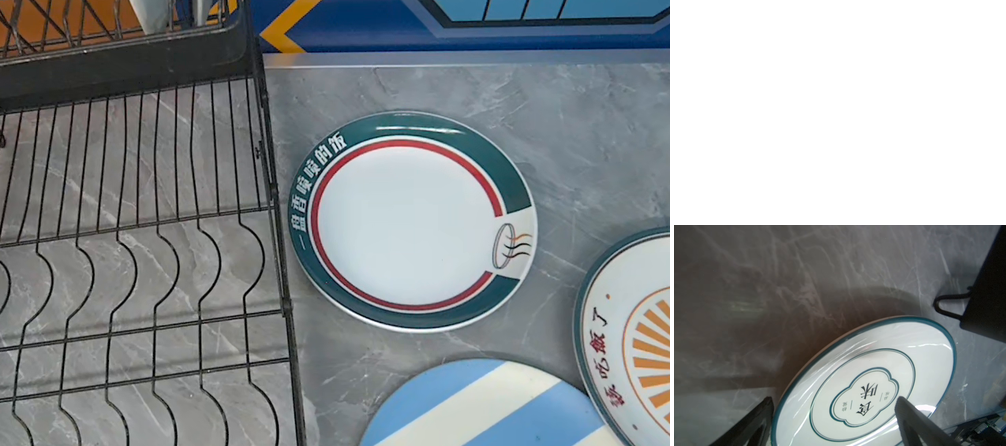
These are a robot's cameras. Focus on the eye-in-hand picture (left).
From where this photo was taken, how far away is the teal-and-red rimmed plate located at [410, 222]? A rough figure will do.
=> ~0.45m
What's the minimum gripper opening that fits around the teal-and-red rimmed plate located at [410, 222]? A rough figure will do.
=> ~0.20m
